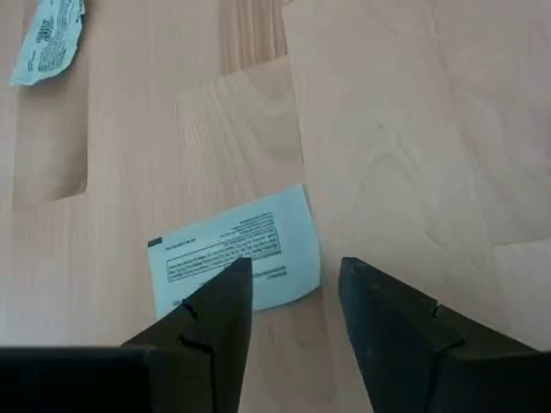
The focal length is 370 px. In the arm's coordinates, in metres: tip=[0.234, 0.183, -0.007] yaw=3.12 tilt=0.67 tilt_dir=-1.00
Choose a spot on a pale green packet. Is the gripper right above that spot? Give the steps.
Pale green packet: pixel (47, 52)
Where the gripper would land: (303, 271)
Error right in the image: about -0.126 m
Error up in the image: about 0.106 m
Image right, in the arm's axes = (cos(yaw), sin(yaw)) = (cos(3.12), sin(3.12)) = (-1.000, 0.022)
Image up, in the arm's axes = (-sin(yaw), cos(yaw)) = (-0.022, -1.000)
Move = error right * image right + error up * image up = -0.126 * (-1.000, 0.022) + 0.106 * (-0.022, -1.000) = (0.124, -0.109) m
Goal = tip + move = (0.234, 0.183) + (0.124, -0.109) = (0.358, 0.074) m
Distance to move = sqrt(0.124^2 + (-0.109)^2) = 0.165 m
Lined up (within 0.02 m)? 0.165 >= 0.02, so no
